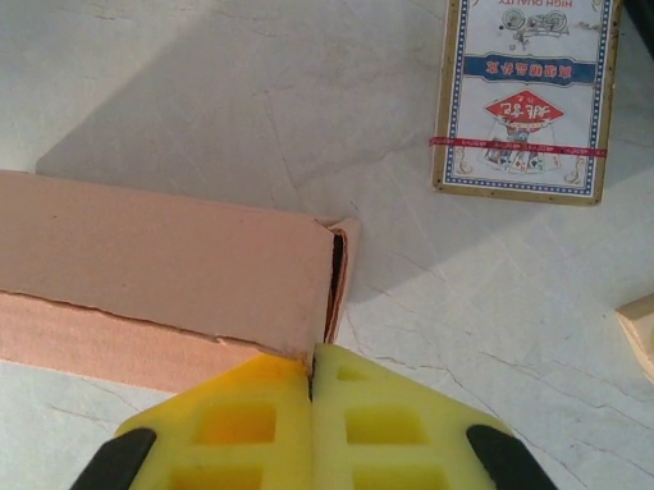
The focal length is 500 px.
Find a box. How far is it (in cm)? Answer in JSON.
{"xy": [533, 22], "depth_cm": 17.7}
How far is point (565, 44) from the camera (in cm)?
17.6
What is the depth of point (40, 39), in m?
0.227
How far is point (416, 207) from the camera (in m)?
0.204
